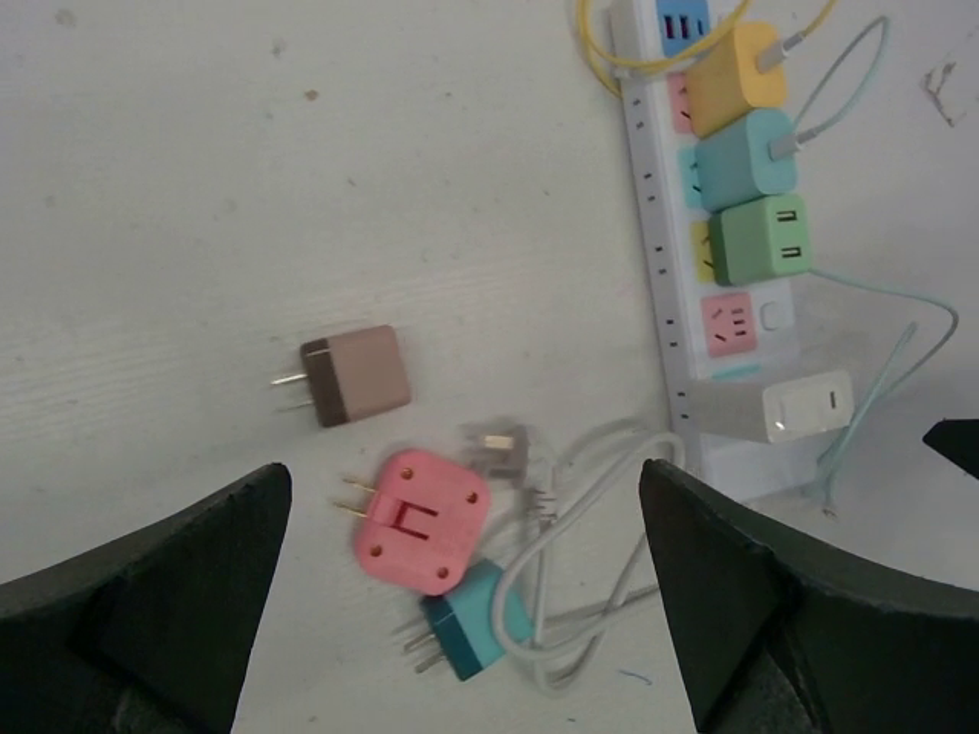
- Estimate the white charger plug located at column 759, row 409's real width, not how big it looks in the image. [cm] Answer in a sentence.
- The real-world width of the white charger plug located at column 759, row 409 is close to 3.2 cm.
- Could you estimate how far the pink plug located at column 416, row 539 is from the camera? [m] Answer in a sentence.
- The pink plug located at column 416, row 539 lies at roughly 0.293 m from the camera.
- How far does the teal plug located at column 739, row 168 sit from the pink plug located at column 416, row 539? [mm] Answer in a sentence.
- The segment joining the pink plug located at column 416, row 539 and the teal plug located at column 739, row 168 has a length of 245 mm.
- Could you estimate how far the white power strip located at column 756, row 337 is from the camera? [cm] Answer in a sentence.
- The range from the camera to the white power strip located at column 756, row 337 is 34.1 cm.
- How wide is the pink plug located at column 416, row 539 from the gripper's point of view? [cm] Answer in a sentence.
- The pink plug located at column 416, row 539 measures 5.7 cm across.
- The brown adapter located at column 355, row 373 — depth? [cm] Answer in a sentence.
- Relative to the camera, the brown adapter located at column 355, row 373 sits at a depth of 27.7 cm.
